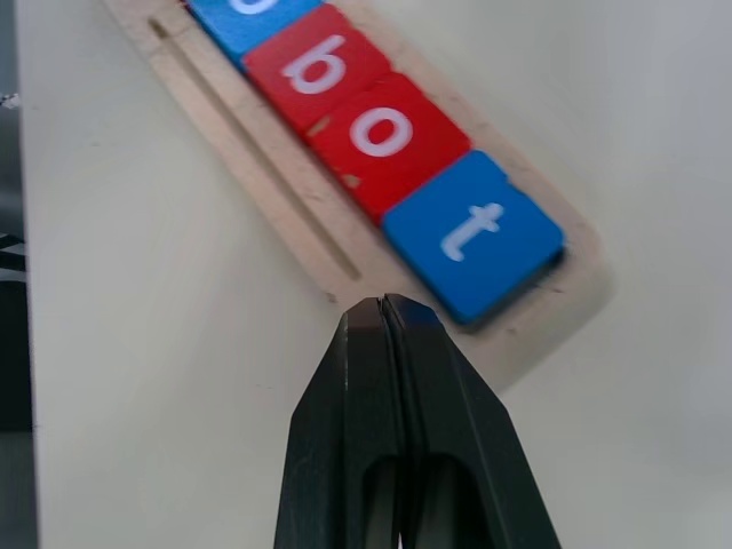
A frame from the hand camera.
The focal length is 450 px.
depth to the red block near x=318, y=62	5.0 inches
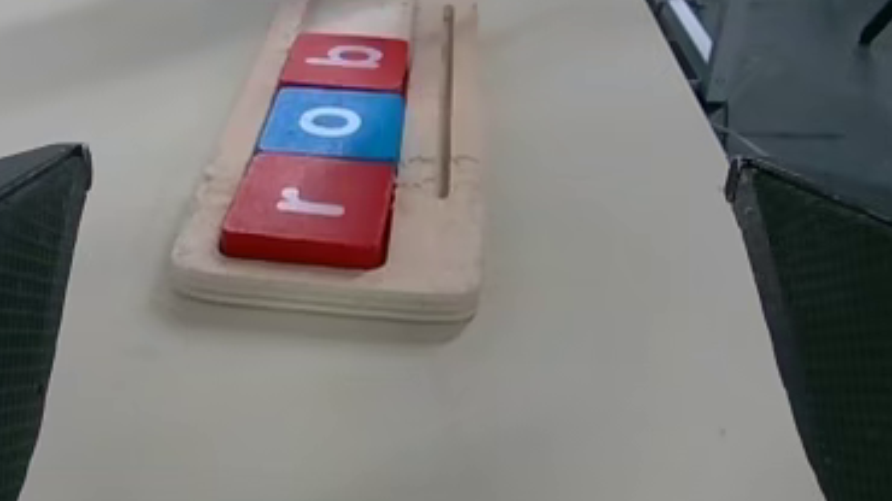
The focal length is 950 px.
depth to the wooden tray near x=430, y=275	6.8 inches
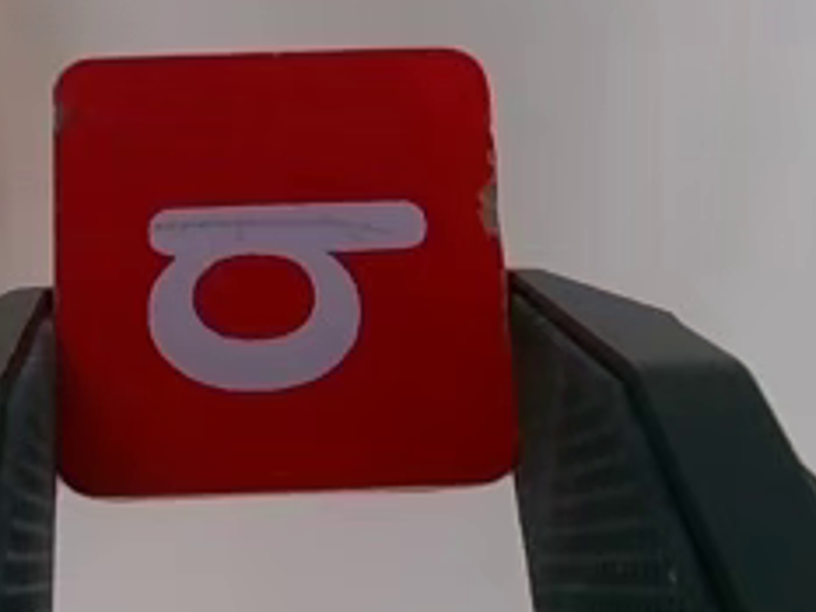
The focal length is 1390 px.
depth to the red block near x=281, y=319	3.8 inches
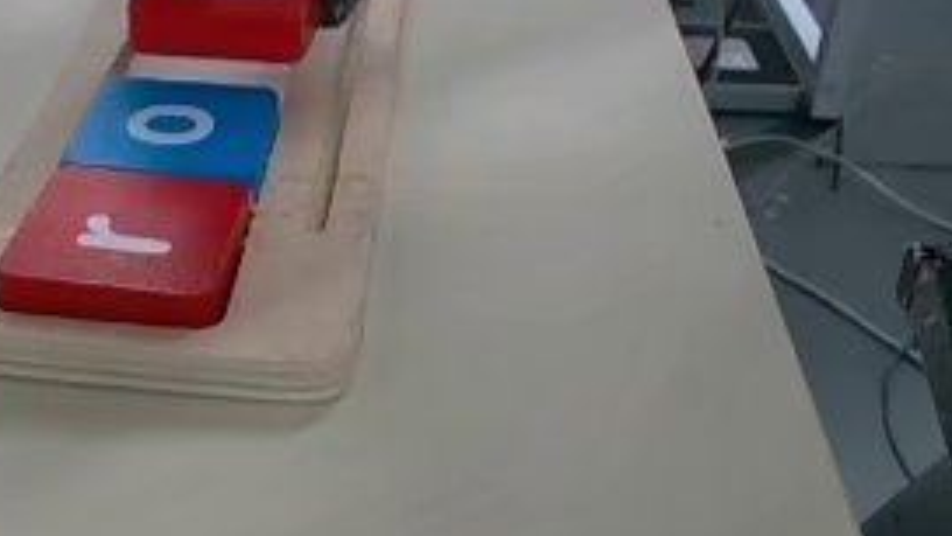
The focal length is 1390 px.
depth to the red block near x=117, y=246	7.5 inches
